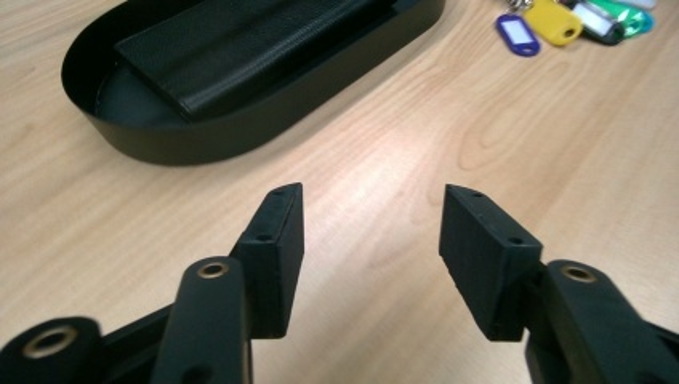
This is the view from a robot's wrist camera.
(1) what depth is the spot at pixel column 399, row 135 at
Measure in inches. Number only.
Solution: 8.1
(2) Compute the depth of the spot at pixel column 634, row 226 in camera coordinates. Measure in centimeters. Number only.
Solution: 16.8
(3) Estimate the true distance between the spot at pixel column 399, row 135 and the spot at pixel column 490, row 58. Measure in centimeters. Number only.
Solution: 10.0
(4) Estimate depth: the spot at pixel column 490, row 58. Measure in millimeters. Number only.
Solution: 243
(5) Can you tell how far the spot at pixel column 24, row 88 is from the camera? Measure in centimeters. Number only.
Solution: 24.1
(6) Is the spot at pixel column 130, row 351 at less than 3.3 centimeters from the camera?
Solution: no
